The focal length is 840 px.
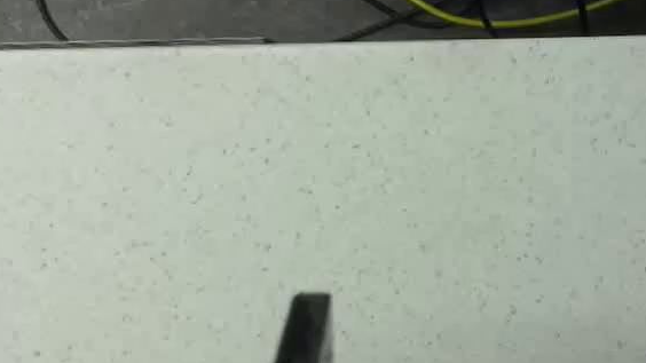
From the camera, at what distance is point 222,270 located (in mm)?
417

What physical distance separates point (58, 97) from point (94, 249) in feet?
0.25

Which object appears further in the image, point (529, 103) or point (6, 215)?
point (6, 215)

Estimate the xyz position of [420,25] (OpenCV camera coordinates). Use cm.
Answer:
(15.4, -24.2, 130.9)

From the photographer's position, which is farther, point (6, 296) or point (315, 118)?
point (6, 296)

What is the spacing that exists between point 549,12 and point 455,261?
0.95 metres

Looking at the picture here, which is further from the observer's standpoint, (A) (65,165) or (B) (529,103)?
(A) (65,165)

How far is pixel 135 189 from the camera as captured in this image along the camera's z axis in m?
0.42

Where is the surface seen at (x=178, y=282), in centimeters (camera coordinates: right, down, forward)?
(-7.1, 5.0, 42.1)

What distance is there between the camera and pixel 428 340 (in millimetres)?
408

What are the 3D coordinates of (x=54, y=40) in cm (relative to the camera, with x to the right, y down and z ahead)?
(-42.9, -22.5, 140.2)

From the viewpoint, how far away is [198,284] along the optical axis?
419 mm

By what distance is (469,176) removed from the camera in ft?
1.30

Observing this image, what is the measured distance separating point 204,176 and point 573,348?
0.20m

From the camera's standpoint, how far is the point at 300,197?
1.340ft

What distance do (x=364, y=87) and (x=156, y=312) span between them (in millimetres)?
152

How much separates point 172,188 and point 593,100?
8.11 inches

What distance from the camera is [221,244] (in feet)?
1.36

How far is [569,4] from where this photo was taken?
1.26 metres

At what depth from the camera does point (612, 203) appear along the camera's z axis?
39.0cm

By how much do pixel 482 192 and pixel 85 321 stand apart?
208mm
